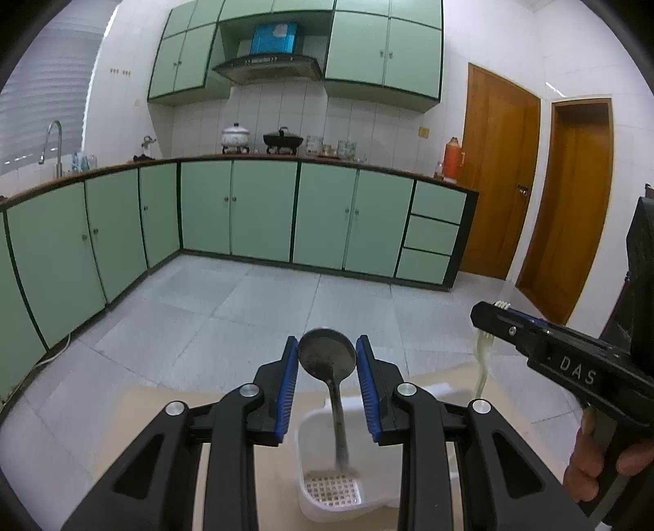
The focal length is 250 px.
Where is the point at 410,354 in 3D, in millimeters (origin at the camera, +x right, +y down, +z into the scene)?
(399, 365, 1108)

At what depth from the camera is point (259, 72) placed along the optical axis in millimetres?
1368

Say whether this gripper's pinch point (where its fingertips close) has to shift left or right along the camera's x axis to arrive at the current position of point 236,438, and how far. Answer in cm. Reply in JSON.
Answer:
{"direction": "left", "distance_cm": 2.4}

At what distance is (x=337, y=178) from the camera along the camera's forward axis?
1.464 meters

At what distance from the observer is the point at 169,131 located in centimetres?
177.2

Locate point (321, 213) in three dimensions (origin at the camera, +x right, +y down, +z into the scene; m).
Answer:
(-0.035, -0.416, 1.574)

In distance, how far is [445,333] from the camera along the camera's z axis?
1.273 m

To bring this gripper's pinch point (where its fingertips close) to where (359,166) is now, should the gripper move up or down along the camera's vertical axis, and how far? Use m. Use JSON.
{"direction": "up", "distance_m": 0.713}

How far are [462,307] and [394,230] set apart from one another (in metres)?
0.725

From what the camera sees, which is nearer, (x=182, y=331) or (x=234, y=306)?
(x=182, y=331)

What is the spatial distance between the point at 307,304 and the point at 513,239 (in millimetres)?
2137

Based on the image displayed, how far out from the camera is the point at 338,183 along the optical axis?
147.7 cm

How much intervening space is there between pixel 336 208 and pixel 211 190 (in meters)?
0.895

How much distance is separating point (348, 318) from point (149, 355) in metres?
1.014

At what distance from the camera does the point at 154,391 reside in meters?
0.244

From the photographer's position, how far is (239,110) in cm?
174.2

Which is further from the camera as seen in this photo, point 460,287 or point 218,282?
point 460,287

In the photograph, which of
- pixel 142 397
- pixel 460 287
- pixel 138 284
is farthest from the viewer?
pixel 460 287

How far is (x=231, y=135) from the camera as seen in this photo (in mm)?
1556

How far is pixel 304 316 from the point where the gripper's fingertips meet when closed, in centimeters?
118.7

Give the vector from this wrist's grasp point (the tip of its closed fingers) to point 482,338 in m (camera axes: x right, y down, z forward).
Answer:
(0.110, 0.008, 0.017)

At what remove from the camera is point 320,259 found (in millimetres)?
1720

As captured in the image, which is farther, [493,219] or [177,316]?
[493,219]

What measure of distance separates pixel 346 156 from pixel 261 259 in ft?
3.085

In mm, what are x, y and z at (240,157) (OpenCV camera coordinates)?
(-567, -794, 1450)

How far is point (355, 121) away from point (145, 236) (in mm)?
1778

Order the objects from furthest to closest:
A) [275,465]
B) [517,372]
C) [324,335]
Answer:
[517,372]
[275,465]
[324,335]
